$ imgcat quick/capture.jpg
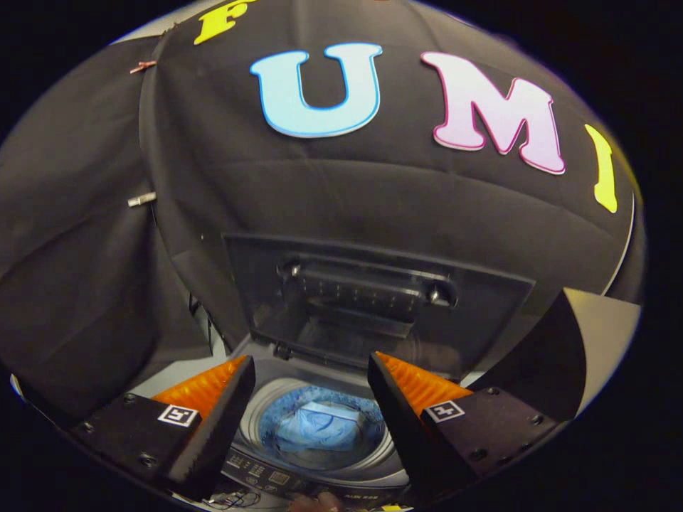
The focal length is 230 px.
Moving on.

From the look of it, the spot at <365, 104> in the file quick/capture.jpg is 0.40 metres from the camera.
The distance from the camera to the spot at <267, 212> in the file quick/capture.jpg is 0.62 metres.
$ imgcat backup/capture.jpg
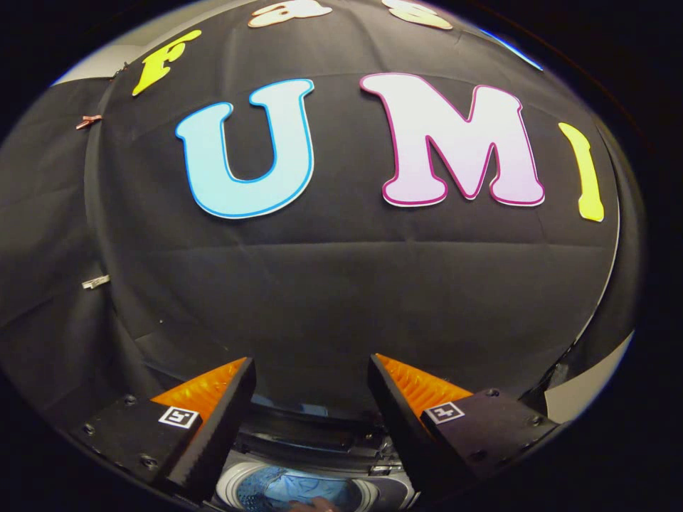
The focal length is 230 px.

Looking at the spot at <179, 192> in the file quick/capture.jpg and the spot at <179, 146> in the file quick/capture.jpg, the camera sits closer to the spot at <179, 146> in the file quick/capture.jpg.
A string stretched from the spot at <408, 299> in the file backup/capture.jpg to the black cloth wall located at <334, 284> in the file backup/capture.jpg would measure 0.15 metres.
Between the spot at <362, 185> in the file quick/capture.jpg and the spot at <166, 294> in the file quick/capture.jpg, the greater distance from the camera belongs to the spot at <166, 294> in the file quick/capture.jpg.
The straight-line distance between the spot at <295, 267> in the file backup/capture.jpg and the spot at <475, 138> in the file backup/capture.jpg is 0.47 metres.
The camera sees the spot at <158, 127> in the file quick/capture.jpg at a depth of 0.50 metres.
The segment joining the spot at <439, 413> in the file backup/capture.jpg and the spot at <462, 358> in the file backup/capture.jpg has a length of 0.53 metres.
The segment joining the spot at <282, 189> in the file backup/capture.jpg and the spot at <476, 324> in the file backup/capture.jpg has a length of 0.52 metres.
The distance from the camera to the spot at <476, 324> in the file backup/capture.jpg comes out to 0.44 metres.
